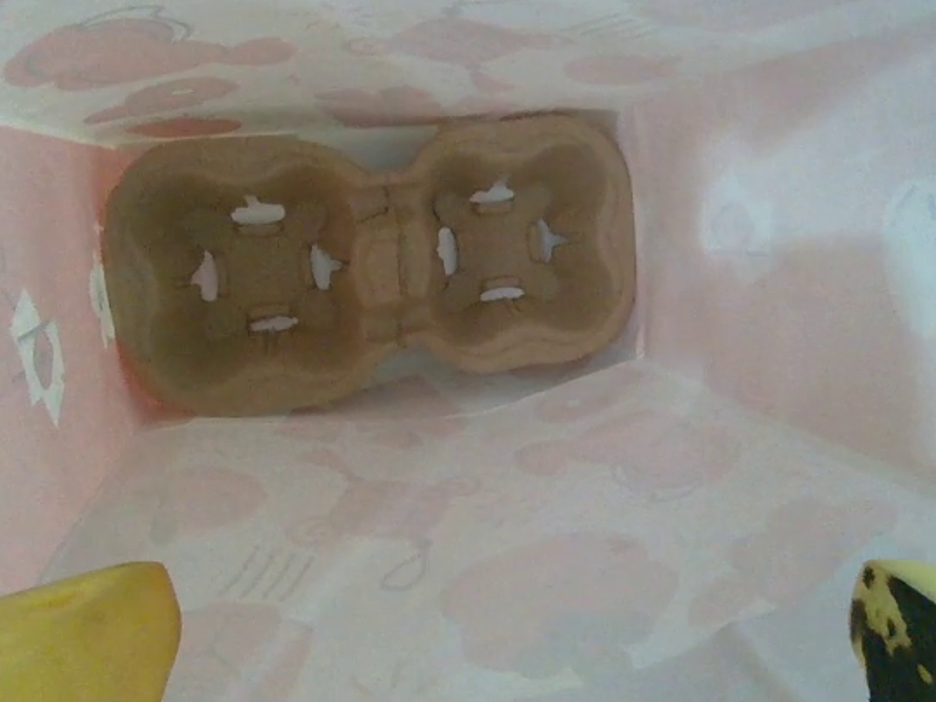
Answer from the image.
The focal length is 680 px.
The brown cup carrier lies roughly 24.3 cm from the fingertips.
